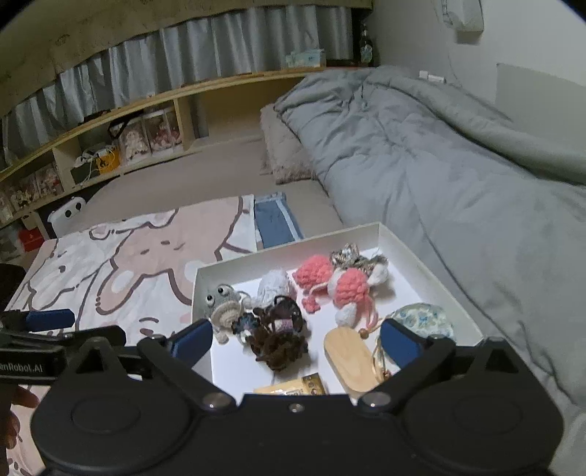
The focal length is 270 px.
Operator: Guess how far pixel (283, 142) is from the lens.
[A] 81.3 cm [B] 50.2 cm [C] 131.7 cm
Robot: A
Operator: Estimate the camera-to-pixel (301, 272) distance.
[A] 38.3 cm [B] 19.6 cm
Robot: A
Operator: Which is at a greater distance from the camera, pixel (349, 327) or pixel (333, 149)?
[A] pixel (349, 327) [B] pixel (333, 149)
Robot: B
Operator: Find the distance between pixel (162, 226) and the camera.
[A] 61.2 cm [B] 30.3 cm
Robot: A
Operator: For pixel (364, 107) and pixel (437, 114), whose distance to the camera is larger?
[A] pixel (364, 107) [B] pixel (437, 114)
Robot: A
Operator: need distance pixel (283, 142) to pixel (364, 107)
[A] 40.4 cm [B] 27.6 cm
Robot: B
